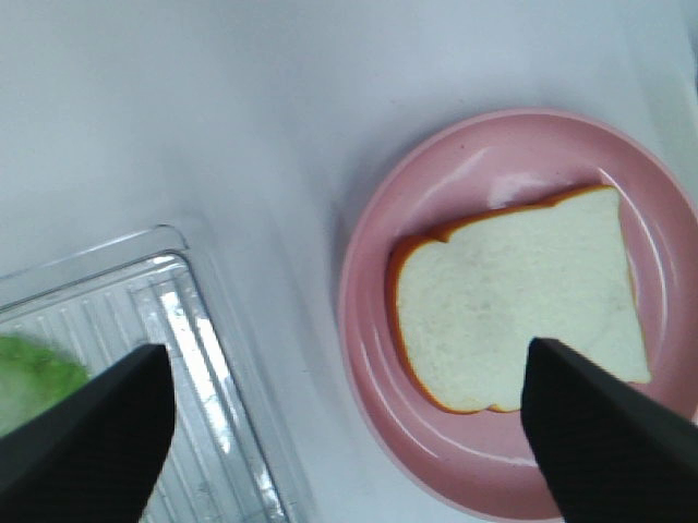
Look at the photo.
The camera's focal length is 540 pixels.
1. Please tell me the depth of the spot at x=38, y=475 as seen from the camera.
Maybe 0.070 meters.
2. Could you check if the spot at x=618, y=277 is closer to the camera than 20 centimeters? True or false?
false
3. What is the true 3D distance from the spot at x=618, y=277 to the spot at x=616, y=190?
Just about 0.047 meters.
